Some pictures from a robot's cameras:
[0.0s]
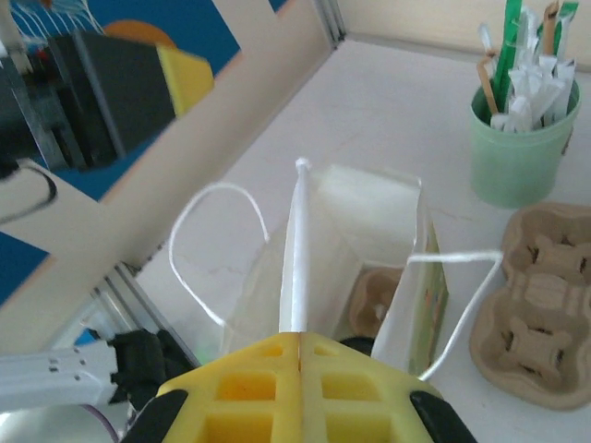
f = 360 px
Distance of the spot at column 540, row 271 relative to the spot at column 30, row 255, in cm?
77.3 cm
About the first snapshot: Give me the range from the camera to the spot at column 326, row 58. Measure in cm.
83.9 cm
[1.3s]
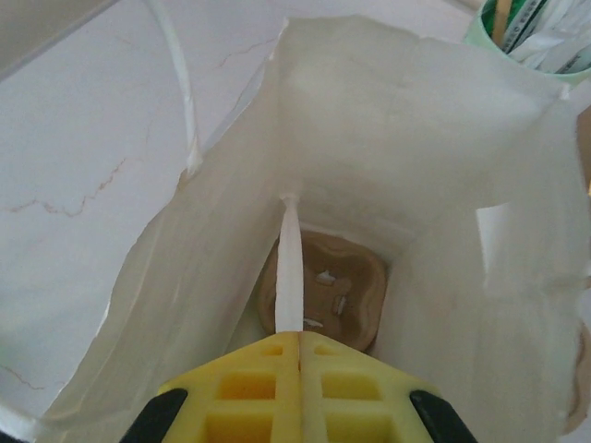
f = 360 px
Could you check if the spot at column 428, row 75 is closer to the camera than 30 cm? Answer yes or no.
yes
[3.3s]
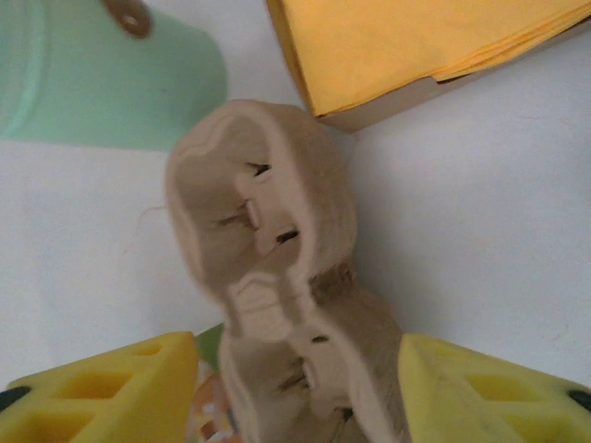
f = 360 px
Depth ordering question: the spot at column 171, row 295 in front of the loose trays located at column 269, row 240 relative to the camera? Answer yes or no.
no
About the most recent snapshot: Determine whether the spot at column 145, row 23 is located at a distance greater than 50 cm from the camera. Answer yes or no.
no
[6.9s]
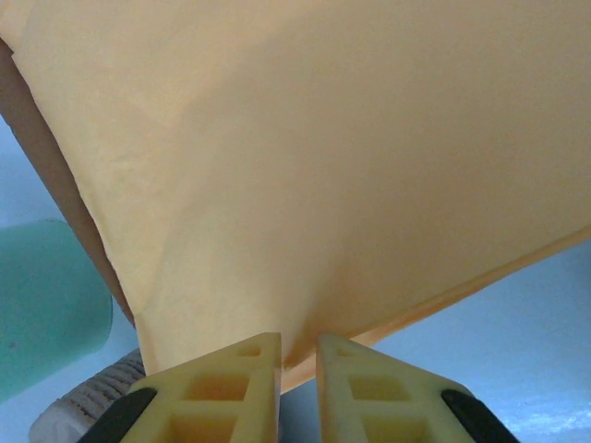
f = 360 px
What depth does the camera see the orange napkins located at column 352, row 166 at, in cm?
11.4 cm
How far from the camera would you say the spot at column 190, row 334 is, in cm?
13.8 cm
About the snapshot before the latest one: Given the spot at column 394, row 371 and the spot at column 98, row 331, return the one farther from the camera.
the spot at column 98, row 331
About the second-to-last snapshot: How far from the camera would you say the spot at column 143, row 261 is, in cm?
35.1 cm
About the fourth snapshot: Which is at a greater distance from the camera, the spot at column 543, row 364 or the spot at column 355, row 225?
the spot at column 543, row 364
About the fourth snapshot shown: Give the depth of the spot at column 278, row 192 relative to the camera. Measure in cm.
12.6 cm
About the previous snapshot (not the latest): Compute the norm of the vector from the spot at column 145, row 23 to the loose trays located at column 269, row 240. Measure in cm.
15.4 cm
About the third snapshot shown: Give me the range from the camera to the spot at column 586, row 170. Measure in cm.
18.4 cm
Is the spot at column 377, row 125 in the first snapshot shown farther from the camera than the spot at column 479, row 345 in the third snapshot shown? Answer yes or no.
yes
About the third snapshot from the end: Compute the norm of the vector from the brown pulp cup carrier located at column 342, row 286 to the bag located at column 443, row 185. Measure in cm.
18.7 cm
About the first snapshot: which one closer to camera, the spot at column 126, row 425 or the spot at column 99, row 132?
the spot at column 99, row 132
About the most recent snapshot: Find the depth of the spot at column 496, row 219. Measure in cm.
9.8 cm
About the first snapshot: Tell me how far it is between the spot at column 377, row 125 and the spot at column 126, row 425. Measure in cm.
65.5 cm
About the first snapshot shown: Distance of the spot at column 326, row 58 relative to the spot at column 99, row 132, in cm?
76.0 cm
